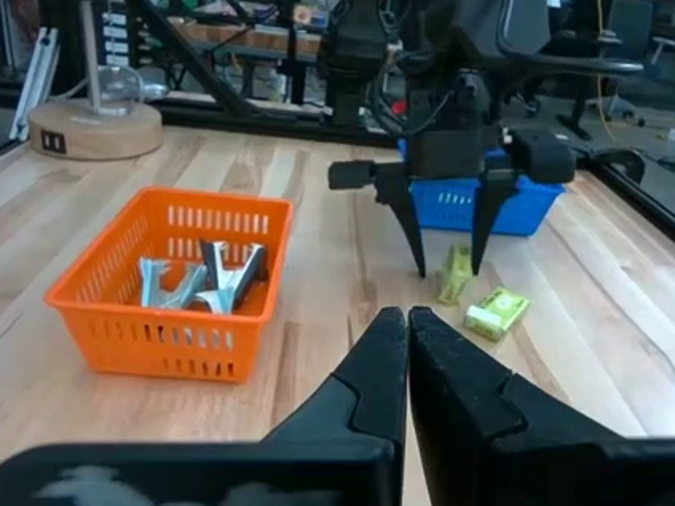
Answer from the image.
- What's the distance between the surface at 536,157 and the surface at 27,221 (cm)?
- 41.4cm
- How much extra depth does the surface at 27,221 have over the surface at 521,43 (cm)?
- 13.7cm
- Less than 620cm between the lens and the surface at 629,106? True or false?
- true
